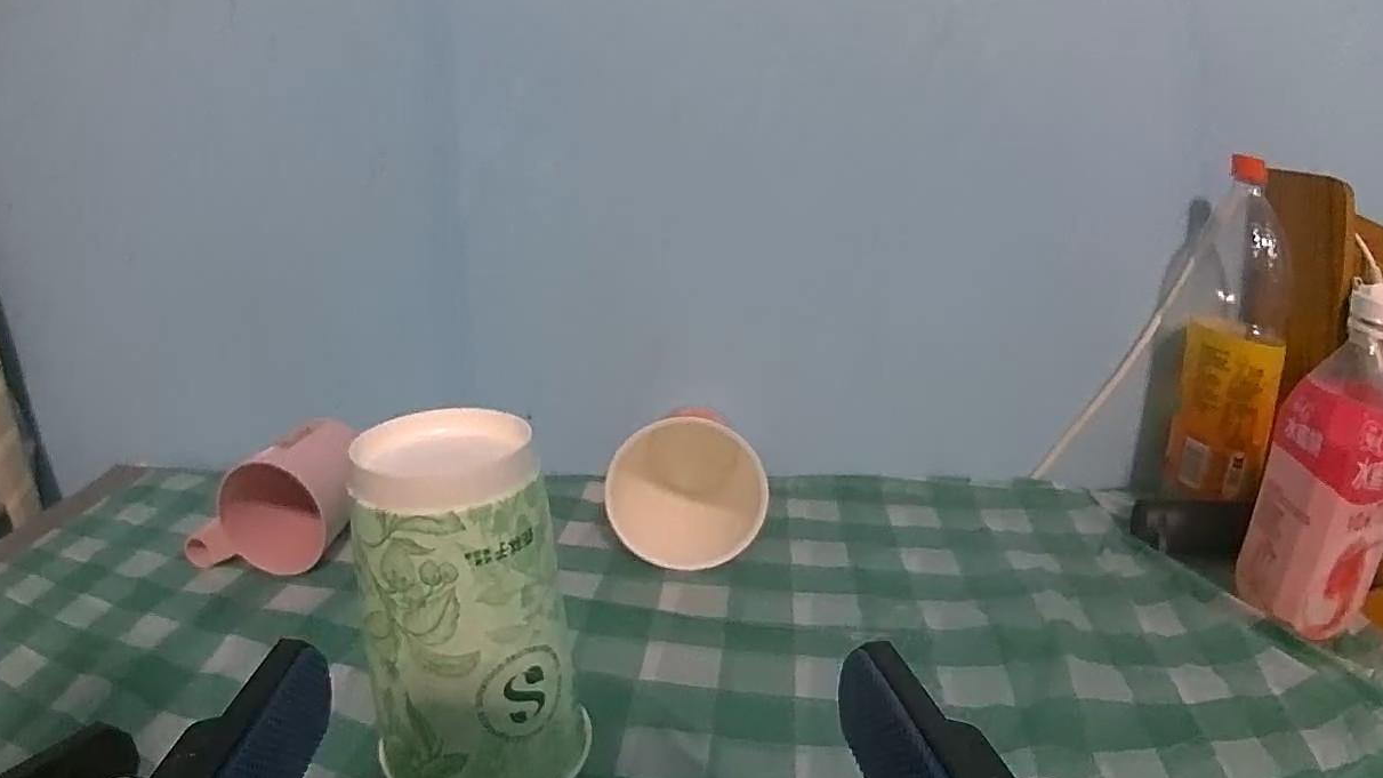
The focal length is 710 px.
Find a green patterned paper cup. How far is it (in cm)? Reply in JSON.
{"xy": [485, 729], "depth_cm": 21.8}
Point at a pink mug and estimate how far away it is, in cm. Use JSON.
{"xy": [282, 502], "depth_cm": 43.7}
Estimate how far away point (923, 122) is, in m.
0.377
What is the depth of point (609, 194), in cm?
43.0
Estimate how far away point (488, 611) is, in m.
0.207
